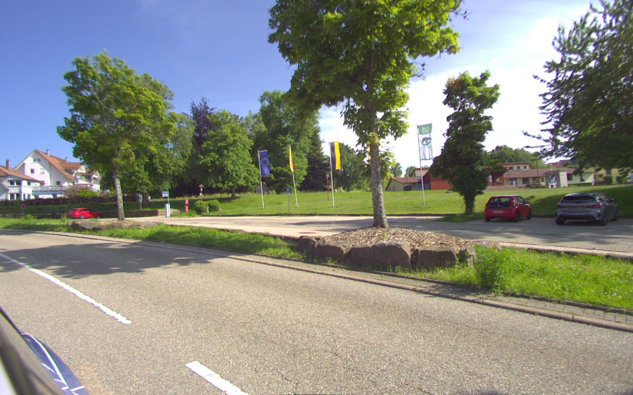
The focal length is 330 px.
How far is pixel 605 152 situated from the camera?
17.2 metres

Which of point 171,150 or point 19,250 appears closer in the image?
point 19,250

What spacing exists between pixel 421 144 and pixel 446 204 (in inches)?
220

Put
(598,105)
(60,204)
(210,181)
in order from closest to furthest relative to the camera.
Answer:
(598,105), (210,181), (60,204)

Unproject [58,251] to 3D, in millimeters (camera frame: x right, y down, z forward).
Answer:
(-8096, 1730, 10510)

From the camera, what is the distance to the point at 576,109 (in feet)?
57.8

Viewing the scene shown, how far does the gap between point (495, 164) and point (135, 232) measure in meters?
21.4

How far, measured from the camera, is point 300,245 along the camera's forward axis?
31.2ft

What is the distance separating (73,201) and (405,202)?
60.8 metres

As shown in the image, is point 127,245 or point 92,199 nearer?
point 127,245

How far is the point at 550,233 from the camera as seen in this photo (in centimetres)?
1265

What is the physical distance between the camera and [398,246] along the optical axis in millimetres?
6303

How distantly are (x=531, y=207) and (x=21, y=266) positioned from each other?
87.0 ft

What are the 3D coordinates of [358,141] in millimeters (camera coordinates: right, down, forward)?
(1285, -1476, 9049)

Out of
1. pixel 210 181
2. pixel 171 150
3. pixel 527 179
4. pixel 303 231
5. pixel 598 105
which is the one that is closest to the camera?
pixel 303 231

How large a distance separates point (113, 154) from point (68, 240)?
16.6 feet

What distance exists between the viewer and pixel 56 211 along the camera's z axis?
166 ft

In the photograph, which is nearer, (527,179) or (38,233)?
(38,233)

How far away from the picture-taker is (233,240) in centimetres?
1083

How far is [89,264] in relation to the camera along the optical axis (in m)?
8.24

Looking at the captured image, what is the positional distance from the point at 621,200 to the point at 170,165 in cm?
4588

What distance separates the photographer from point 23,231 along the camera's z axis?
742 inches

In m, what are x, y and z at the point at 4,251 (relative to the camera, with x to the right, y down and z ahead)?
(-9.96, 1.74, 10.66)
